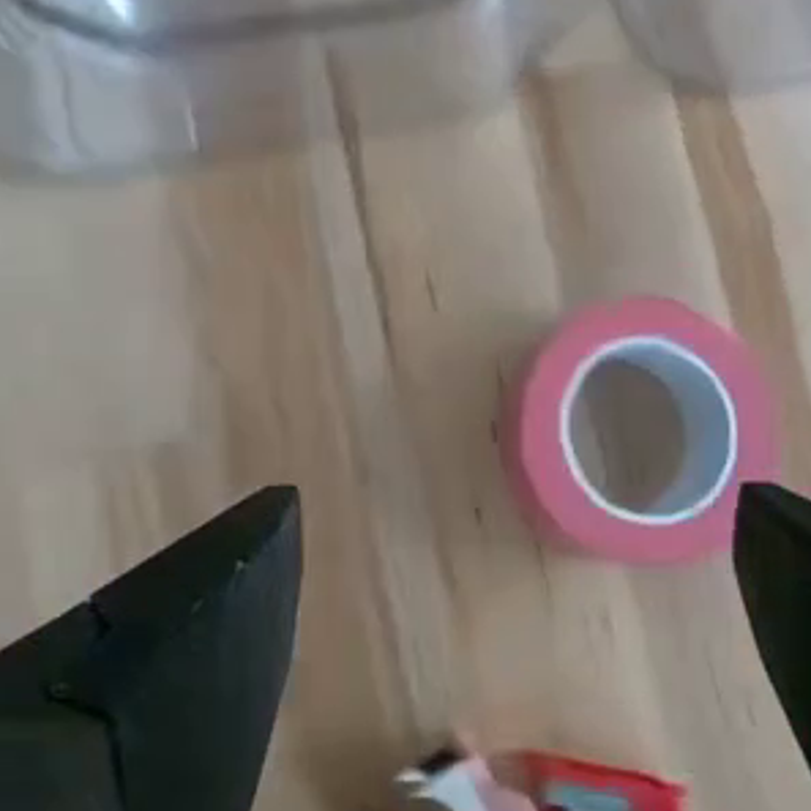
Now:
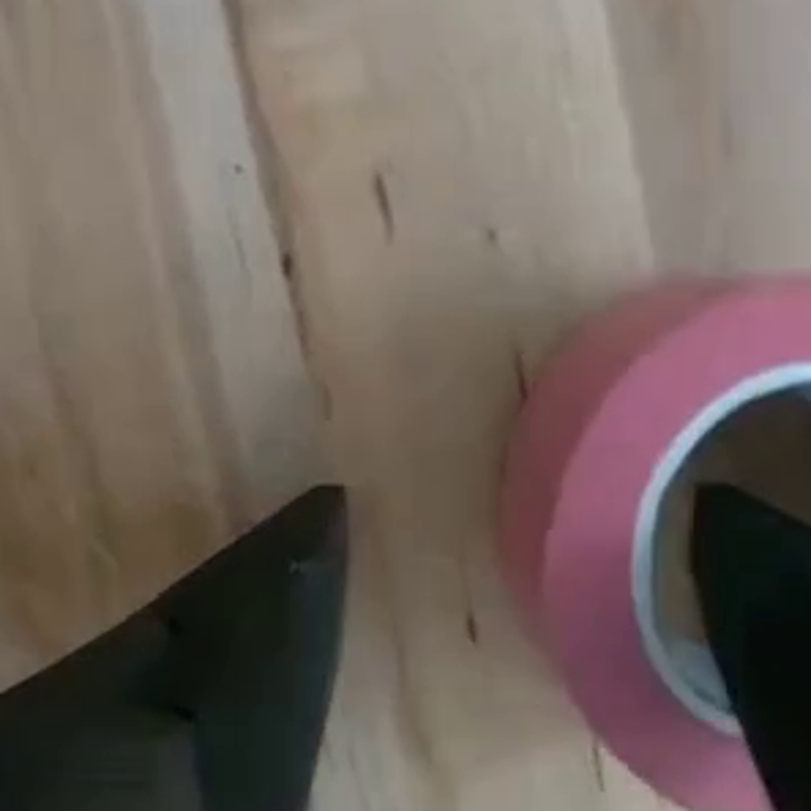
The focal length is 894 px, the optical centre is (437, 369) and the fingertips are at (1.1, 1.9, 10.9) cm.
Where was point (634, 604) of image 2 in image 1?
[565, 456]
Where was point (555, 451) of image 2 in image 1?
[516, 399]
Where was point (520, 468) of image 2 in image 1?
[502, 424]
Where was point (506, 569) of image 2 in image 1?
[500, 474]
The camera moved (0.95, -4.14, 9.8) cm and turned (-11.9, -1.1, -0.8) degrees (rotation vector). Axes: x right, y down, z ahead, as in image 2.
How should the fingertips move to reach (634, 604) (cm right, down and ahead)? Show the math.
Same point in image 1: (565, 456)
Lens distortion: small
Corrected for the turn = (565, 456) rotated by (11.9, 1.1, 0.8) degrees = (583, 272)
Disparity in y = 272 - 604 = -332 px
Pixels from centre = 272 - 369 = -97 px
Depth = (focal length × move down - pixels from centre × move ahead) / disparity = (894 × (-4.14) - (-97) × 9.8) / (-332) = (-3701.16 - (-950.6)) / (-332) = -2750.56 / (-332) = 8.3 cm
Right of the camera = (x - centre x) × depth / focal length = (634 - 437) × 8.3 / 894 = 1.8 cm
Down from the camera = (y - centre y) × depth / focal length = (604 - 369) × 8.3 / 894 = 2.2 cm
From the fingertips = (right, down, depth) - fingertips = (1.8, 2.2, 8.3) - (1.1, 1.9, 10.9) = (0.7, 0.3, -2.6) cm
Between the fingers? maybe
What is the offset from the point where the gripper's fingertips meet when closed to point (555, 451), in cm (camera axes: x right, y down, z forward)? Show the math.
Same point in image 1: (516, 399)
Lens distortion: small
Corrected for the turn = (516, 399) rotated by (11.9, 1.1, 0.8) degrees = (536, 213)
Disparity in y = 213 - 451 = -238 px
Pixels from centre = 213 - 369 = -156 px
Depth = (focal length × move down - pixels from centre × move ahead) / disparity = (894 × (-4.14) - (-156) × 9.8) / (-238) = (-3701.16 - (-1528.8)) / (-238) = -2172.36 / (-238) = 9.1 cm
Right of the camera = (x - centre x) × depth / focal length = (555 - 437) × 9.1 / 894 = 1.2 cm
Down from the camera = (y - centre y) × depth / focal length = (451 - 369) × 9.1 / 894 = 0.8 cm
From the fingertips = (right, down, depth) - fingertips = (1.2, 0.8, 9.1) - (1.1, 1.9, 10.9) = (0.1, -1.1, -1.8) cm
Between the fingers? maybe
